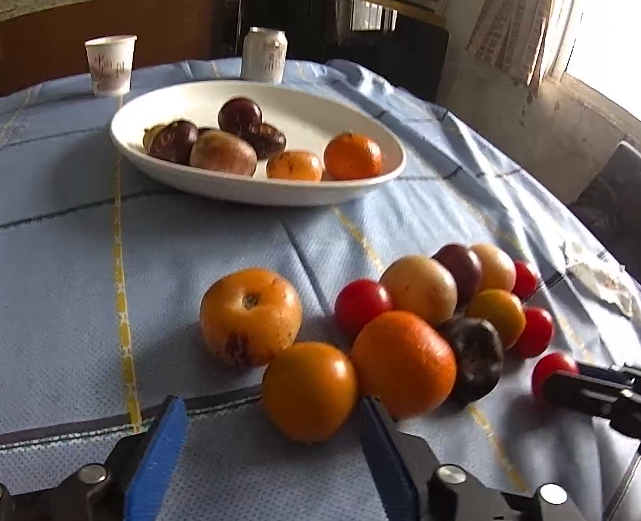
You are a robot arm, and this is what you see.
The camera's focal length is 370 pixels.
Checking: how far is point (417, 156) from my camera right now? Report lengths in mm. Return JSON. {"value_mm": 417}
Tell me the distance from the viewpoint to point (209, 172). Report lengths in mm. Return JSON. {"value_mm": 206}
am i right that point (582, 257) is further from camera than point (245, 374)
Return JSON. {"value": true}
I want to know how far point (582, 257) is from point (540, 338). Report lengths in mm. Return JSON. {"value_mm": 229}
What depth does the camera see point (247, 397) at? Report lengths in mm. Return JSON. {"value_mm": 146}
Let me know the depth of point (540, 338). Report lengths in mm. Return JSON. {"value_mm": 191}
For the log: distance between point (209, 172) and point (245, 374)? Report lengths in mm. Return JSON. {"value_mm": 120}
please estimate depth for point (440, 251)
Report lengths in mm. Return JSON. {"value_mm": 217}
